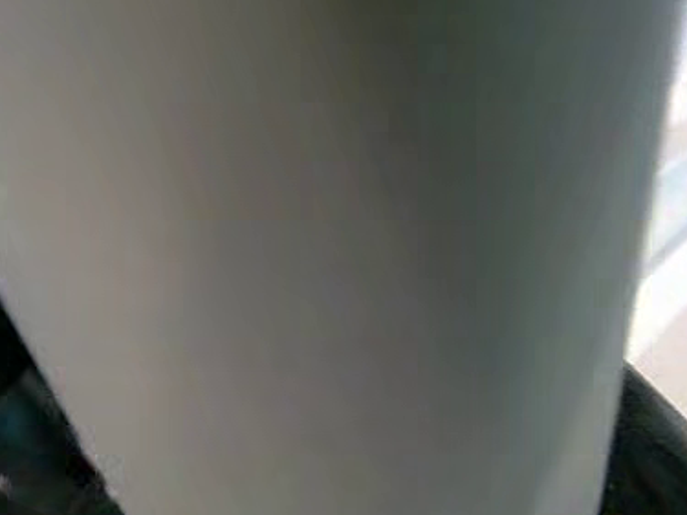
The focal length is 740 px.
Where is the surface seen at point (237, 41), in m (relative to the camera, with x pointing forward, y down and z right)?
(0.039, -0.011, -0.006)

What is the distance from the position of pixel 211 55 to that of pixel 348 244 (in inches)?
0.54

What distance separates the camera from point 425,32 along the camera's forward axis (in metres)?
0.040

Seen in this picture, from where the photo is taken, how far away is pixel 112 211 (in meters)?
0.044

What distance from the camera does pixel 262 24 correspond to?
0.127 ft

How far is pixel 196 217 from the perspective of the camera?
0.043 metres

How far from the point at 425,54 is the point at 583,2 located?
10mm

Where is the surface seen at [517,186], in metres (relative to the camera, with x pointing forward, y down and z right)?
(0.047, -0.004, 0.011)

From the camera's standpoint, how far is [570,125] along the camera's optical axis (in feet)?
0.152

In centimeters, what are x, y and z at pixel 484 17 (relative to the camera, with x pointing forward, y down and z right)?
(4.1, -1.3, 0.8)

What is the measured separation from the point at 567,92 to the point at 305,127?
0.016m

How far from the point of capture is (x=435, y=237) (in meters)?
0.046

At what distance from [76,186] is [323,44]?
1.7 centimetres

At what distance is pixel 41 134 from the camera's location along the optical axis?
41mm

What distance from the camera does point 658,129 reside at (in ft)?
0.172

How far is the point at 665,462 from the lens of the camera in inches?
2.43
